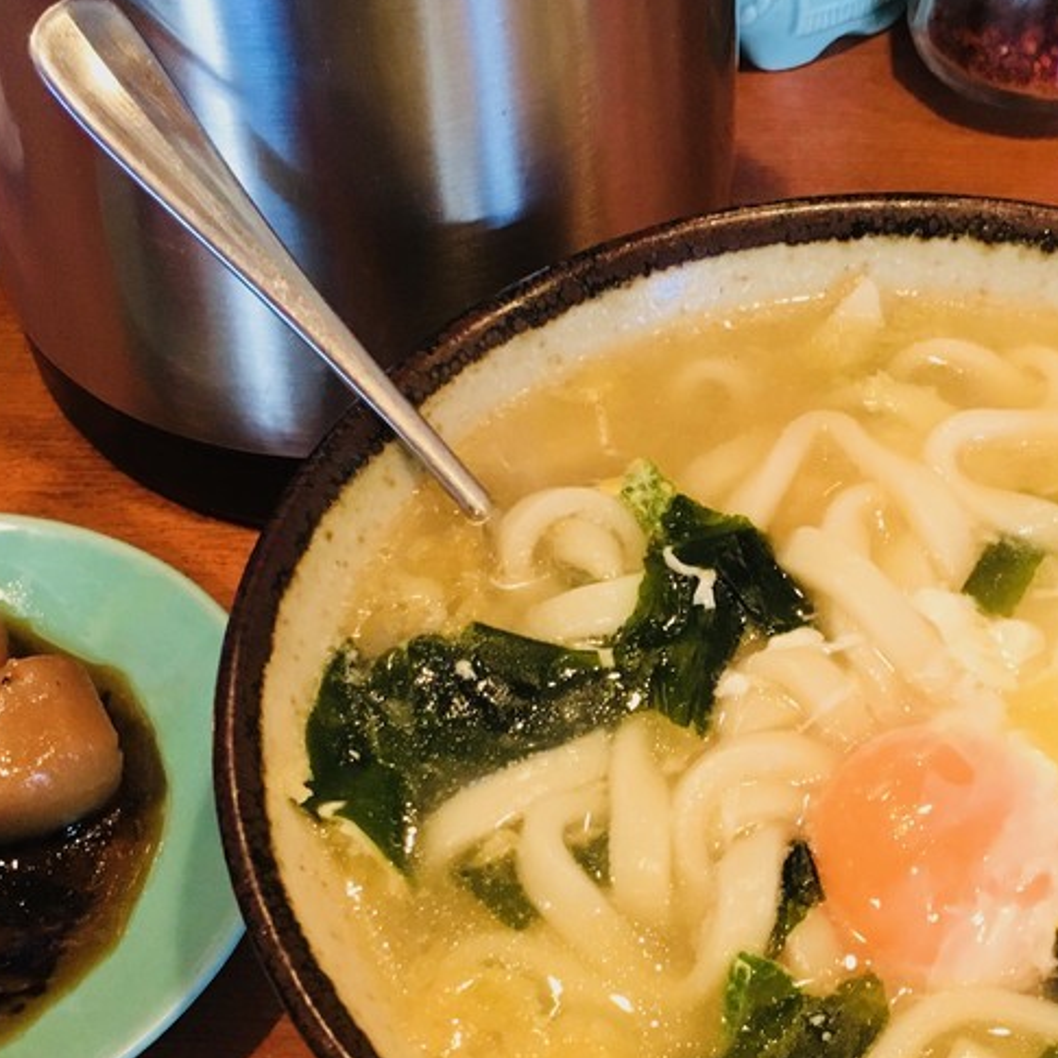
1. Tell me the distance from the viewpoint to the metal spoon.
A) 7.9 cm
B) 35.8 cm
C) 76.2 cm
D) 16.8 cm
B
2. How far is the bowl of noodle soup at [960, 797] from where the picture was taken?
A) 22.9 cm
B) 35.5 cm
B
